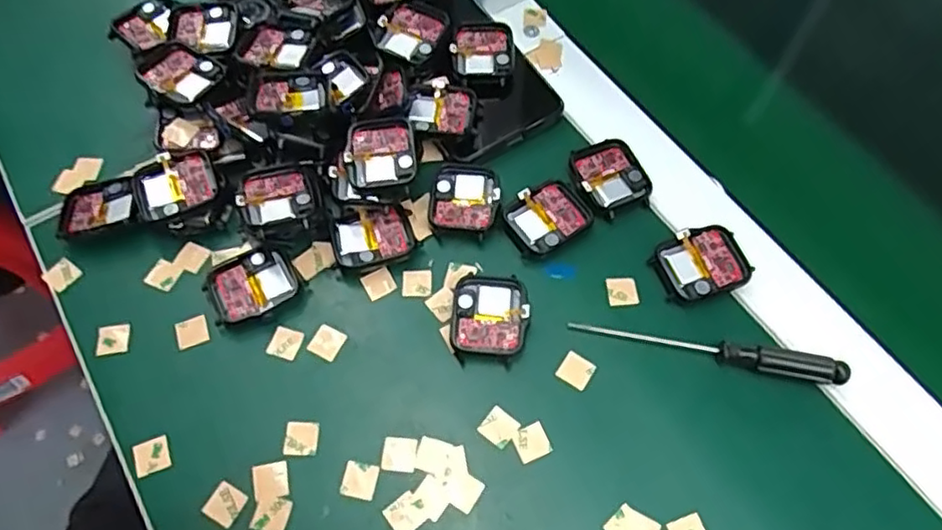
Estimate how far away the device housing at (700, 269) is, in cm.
34.4
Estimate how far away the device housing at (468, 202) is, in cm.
36.3
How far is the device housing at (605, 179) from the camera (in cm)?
36.9
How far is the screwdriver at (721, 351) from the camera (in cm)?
32.1
